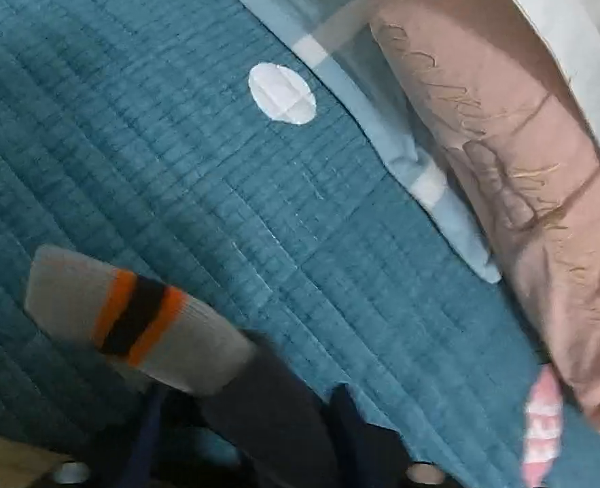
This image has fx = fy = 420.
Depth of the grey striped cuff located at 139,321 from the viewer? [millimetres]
approx. 96 millimetres
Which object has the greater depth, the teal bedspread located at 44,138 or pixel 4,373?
the teal bedspread located at 44,138
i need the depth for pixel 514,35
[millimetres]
approx. 161 millimetres
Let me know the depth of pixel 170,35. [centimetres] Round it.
approx. 21 centimetres
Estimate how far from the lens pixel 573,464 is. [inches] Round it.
approx. 12 inches
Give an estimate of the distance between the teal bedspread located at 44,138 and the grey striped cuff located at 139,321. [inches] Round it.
approx. 5 inches
